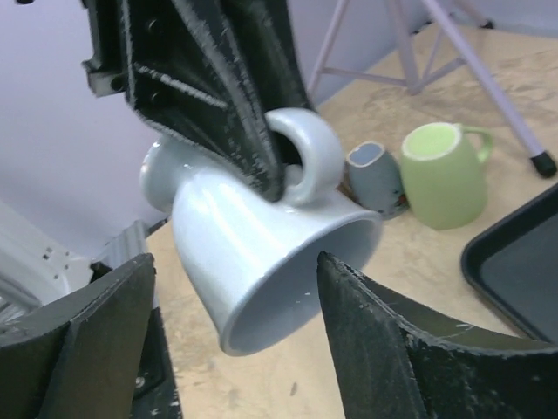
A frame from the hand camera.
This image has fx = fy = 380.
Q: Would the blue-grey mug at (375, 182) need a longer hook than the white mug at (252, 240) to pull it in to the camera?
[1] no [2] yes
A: [2] yes
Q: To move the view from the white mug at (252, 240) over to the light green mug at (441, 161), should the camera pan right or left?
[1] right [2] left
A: [1] right
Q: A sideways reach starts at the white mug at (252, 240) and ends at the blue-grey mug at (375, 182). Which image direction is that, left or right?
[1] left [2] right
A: [2] right
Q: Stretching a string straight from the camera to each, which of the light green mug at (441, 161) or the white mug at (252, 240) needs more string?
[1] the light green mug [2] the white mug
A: [1] the light green mug
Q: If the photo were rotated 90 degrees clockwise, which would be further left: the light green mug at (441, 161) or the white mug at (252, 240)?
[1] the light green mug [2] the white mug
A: [2] the white mug
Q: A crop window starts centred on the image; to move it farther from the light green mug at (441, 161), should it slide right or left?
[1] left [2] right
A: [1] left
